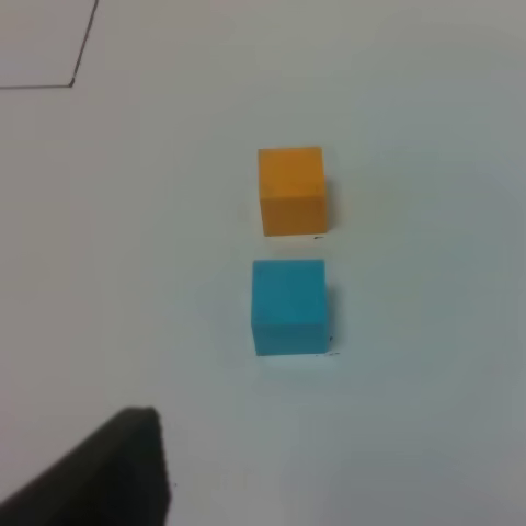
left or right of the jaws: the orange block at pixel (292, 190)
Easy: left.
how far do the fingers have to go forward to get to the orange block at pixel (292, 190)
The orange block at pixel (292, 190): 29.6 cm.
